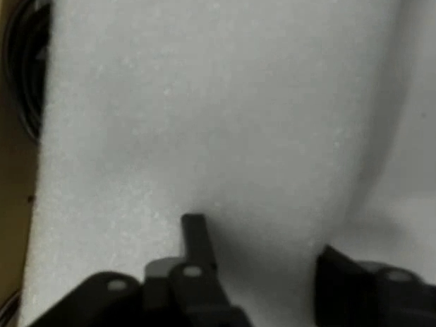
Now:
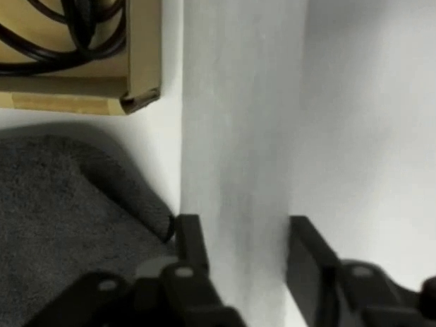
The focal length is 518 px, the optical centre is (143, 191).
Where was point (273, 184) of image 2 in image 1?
moved
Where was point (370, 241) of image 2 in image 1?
out of view
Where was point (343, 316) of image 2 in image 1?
on the gripper
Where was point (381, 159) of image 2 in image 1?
out of view
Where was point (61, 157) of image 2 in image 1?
out of view
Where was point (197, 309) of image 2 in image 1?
on the gripper
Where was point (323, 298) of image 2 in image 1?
on the gripper
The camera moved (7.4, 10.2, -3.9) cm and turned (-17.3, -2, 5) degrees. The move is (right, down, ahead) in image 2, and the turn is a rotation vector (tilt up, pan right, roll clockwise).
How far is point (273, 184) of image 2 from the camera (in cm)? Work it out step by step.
In image 1: it moved, so can't triangulate
Depth by eye ~ 15.7 cm
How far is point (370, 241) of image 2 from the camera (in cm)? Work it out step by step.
In image 1: out of view, so can't triangulate
Depth by eye ~ 25.6 cm
